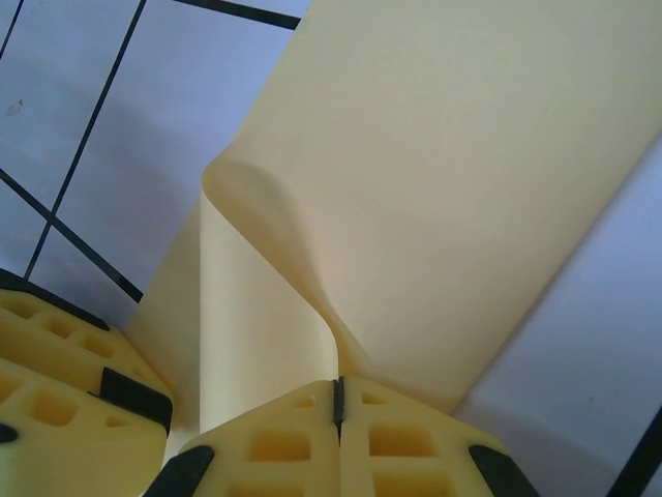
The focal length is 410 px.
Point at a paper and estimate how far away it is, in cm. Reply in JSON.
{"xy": [428, 150], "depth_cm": 9.7}
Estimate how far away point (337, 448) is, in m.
0.063
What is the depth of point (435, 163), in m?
0.096
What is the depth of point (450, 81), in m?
0.097
